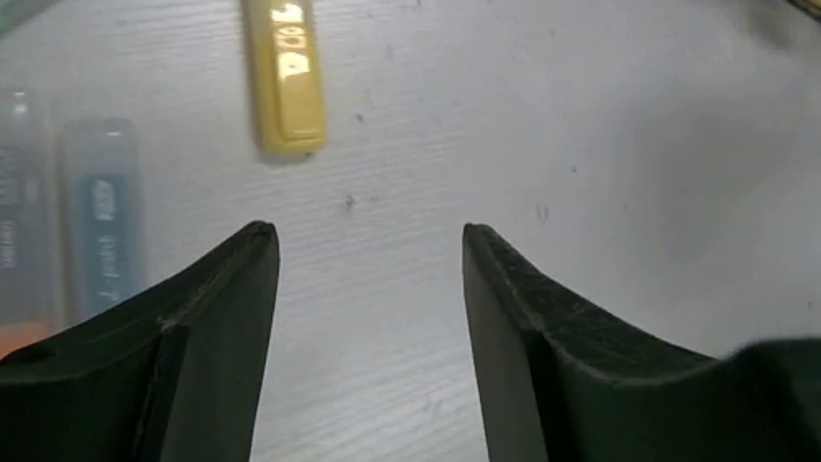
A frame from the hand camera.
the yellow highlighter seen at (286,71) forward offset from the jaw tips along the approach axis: 9.0cm
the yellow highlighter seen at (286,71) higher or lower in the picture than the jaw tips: higher
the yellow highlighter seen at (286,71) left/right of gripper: left
